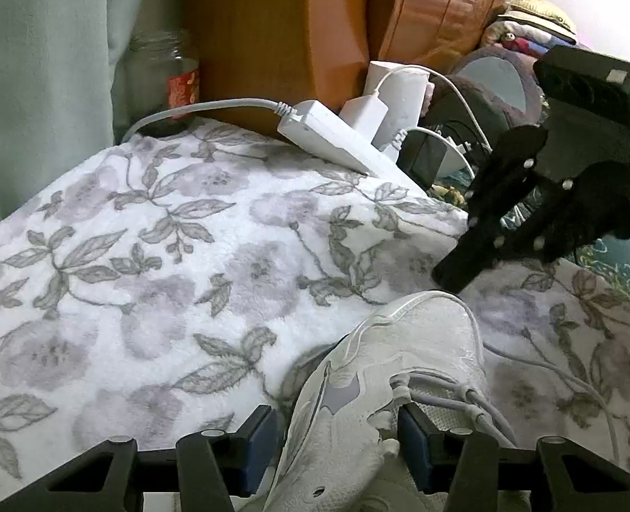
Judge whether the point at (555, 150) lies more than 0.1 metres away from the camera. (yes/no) yes
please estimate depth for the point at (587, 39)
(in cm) 158.1 centimetres
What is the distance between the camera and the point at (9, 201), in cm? 32.6 centimetres
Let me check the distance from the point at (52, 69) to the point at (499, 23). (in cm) 131.9 centimetres
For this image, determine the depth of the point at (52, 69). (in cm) 29.0 centimetres
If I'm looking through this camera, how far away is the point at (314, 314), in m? 0.274 metres
